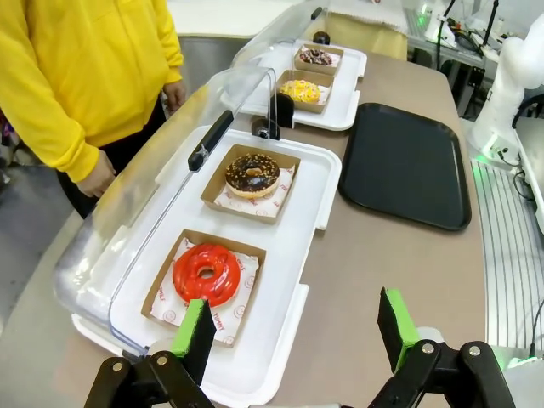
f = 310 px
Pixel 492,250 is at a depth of 62.4 cm.
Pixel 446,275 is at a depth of 43.3 cm.
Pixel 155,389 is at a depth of 8.8 cm.
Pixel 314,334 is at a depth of 38.3 cm.
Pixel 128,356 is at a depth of 32.2 cm.
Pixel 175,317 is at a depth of 38.5 cm.
